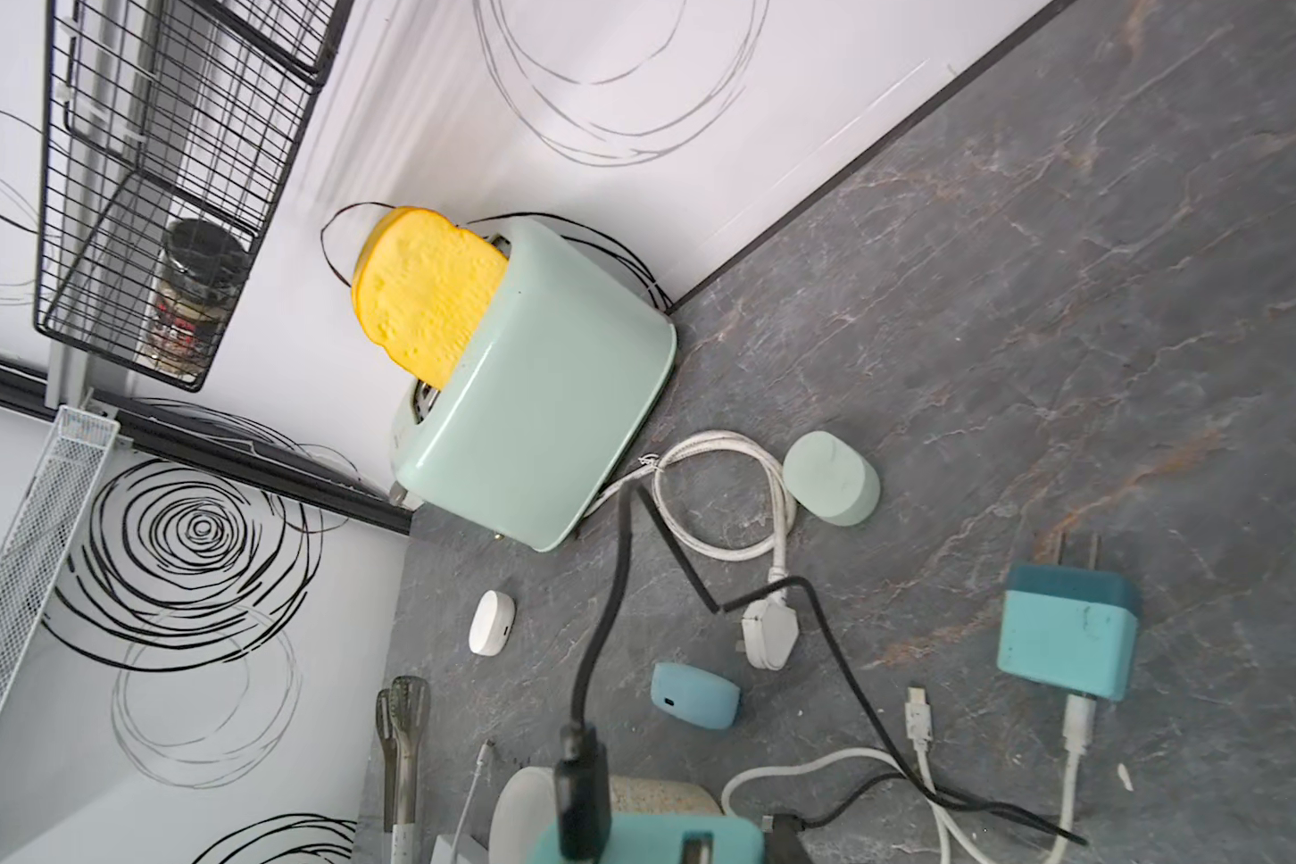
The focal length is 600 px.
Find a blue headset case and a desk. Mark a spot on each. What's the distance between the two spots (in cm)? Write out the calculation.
Blue headset case: at (696, 696), depth ≈ 37.1 cm
Desk: at (1181, 250), depth ≈ 29.7 cm
Difference across the image ≈ 32.6 cm
Depth difference = 37.1 - 29.7 = 7.4 cm
Distance = √(difference across the image² + depth difference²) = √(32.6² + 7.4²) = 33.4 cm
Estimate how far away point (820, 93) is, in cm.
46.1
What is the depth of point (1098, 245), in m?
0.33
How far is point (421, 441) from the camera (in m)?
0.50
